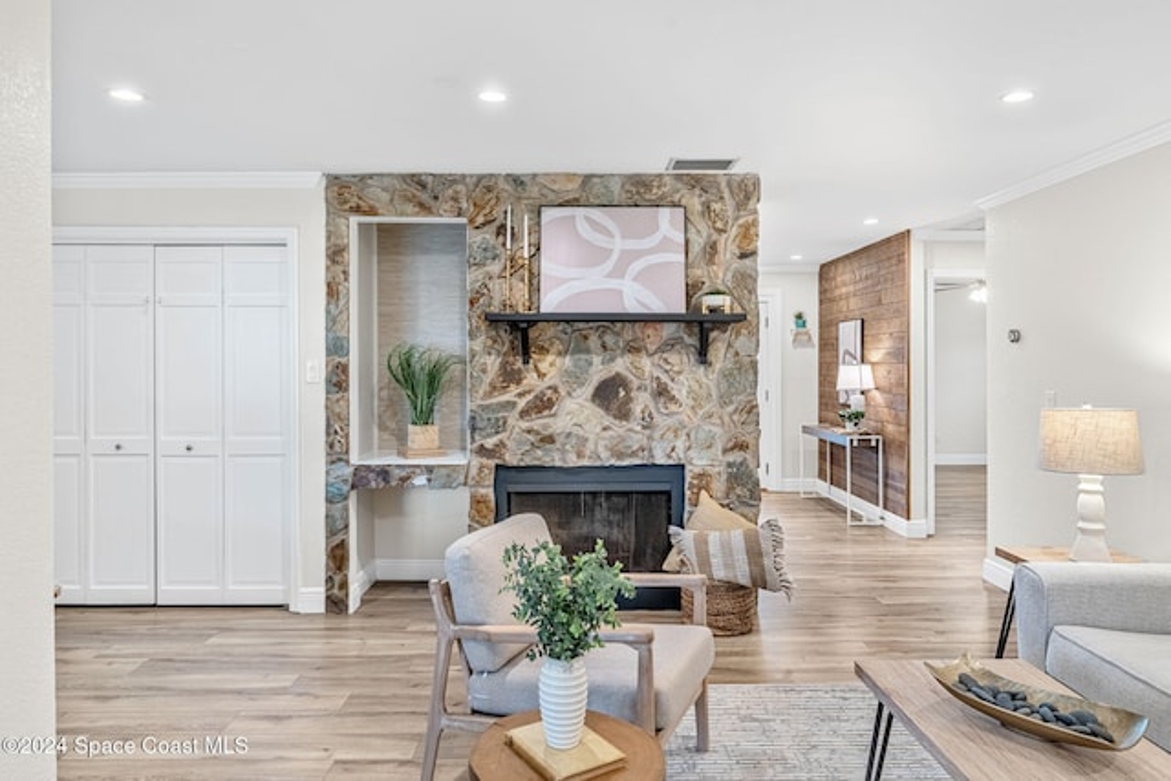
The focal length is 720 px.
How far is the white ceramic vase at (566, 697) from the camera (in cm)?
165.3
